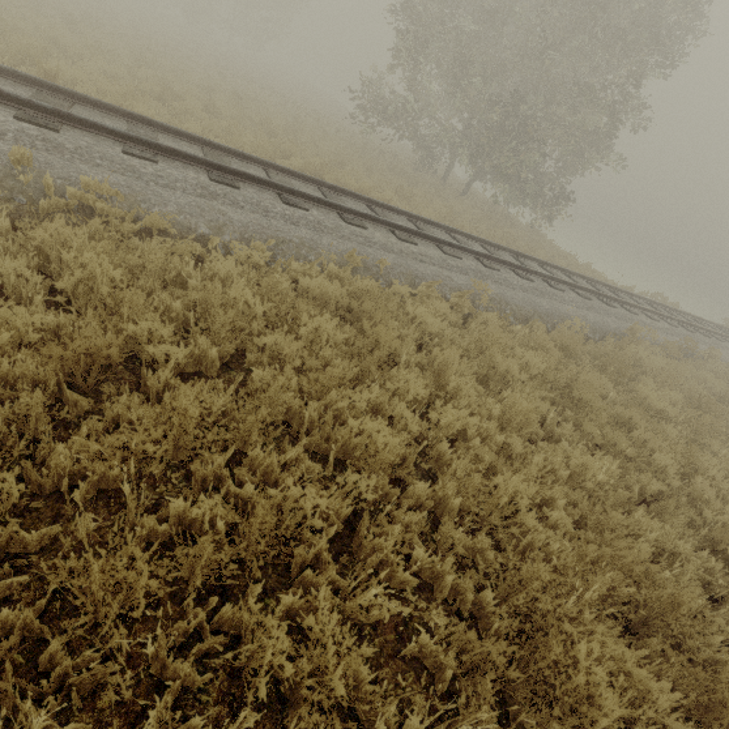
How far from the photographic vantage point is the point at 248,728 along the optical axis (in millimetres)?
2357

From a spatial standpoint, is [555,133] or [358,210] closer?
[358,210]

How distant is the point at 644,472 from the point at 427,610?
495cm

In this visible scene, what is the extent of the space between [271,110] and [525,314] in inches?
679

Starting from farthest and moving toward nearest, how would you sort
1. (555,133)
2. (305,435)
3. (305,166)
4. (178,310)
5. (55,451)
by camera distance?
(555,133)
(305,166)
(178,310)
(305,435)
(55,451)

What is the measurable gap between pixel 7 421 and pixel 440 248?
9292 millimetres

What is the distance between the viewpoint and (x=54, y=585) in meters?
2.29

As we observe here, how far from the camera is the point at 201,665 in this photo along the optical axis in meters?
2.48

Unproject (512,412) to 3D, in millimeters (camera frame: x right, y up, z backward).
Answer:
(2003, -648, -5795)

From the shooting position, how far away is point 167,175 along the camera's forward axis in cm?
675

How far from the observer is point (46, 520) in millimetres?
2705

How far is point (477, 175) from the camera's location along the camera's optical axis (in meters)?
22.4

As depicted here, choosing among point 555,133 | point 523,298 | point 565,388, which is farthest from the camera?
point 555,133

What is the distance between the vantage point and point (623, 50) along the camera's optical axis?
16.3 m

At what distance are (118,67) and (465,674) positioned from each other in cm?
1673

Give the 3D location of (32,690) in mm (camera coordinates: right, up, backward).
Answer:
(-1657, -1621, -1996)

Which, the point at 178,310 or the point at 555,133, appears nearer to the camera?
the point at 178,310

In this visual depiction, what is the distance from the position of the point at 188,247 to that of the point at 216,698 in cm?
493

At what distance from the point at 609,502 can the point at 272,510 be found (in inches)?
173

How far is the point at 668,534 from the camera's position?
5.30m

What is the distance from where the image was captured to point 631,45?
58.0ft

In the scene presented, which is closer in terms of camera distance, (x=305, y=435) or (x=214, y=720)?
(x=214, y=720)
